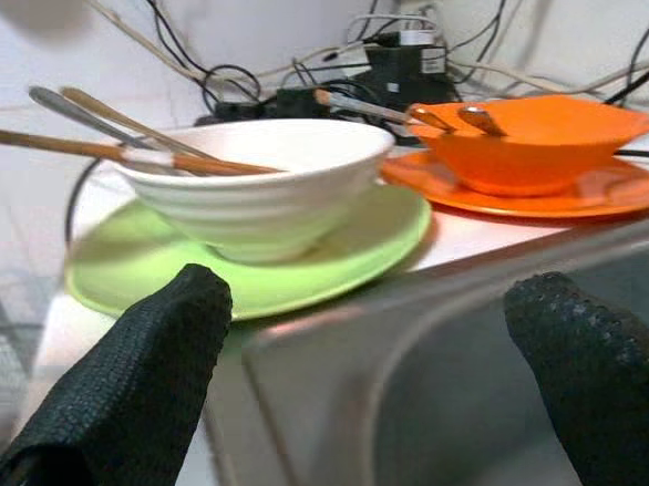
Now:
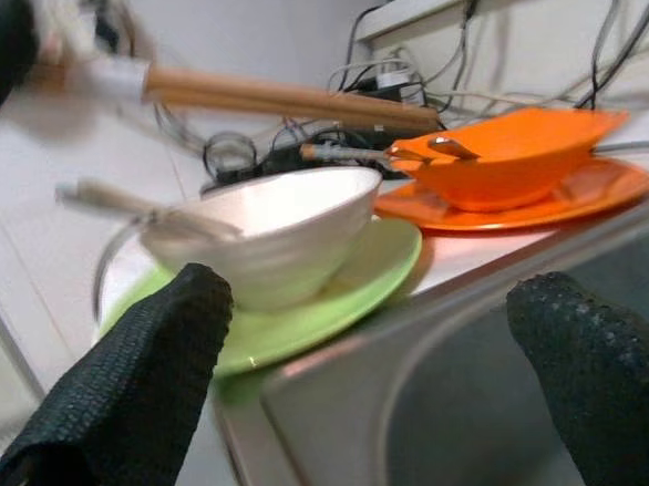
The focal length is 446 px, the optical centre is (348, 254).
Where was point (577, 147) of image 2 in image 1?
[606, 145]
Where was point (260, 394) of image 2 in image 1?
[243, 353]
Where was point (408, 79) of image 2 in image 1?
[432, 41]
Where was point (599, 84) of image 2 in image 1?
[633, 84]
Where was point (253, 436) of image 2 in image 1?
[231, 396]
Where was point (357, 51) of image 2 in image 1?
[383, 1]
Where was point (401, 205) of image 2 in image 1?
[409, 173]
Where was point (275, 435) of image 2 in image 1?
[255, 398]
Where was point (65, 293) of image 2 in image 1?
[35, 205]
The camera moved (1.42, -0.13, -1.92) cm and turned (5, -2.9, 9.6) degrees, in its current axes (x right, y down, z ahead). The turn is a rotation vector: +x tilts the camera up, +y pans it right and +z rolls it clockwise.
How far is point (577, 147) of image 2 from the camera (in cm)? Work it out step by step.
Match in image 1: (606, 145)
Lens distortion: small
With the camera's turn undone = (606, 145) rotated by (-5, 2.9, -9.6) degrees = (612, 139)
Parallax in x = 612 − 577 = 35 px
Pixels from centre = 612 − 348 = 264 px
Depth = (focal length × move right − pixels from centre × move ahead) / parallax = (446 × 1.42 − 264 × (-1.92)) / 35 = (633.32 − (-506.88)) / 35 = 1140.2 / 35 = 32.6 cm
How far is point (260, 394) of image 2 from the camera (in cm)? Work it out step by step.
Match in image 1: (243, 353)
Lens distortion: small
With the camera's turn undone = (243, 353) rotated by (-5, 2.9, -9.6) degrees = (286, 408)
Parallax in x = 286 − 260 = 26 px
Pixels from centre = 286 − 348 = -62 px
Depth = (focal length × move right − pixels from centre × move ahead) / parallax = (446 × 1.42 − (-62) × (-1.92)) / 26 = (633.32 − 119.04) / 26 = 514.28 / 26 = 19.8 cm
